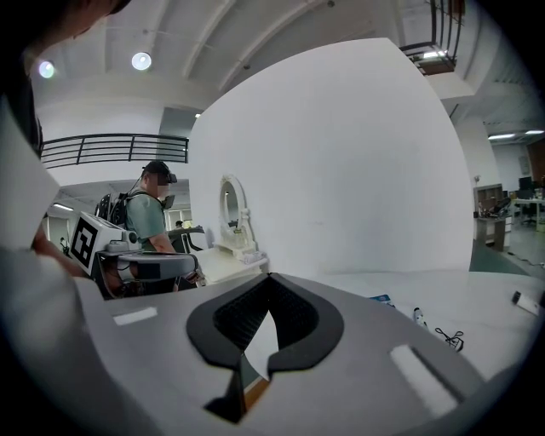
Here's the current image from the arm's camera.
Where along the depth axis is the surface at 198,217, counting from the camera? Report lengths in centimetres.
240.4cm.
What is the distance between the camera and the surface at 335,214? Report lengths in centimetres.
63.0cm.
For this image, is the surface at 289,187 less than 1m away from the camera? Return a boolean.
True
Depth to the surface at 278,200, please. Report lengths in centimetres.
90.1cm.
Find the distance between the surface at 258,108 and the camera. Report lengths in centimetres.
94.6cm.
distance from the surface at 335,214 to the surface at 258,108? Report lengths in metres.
1.091m.
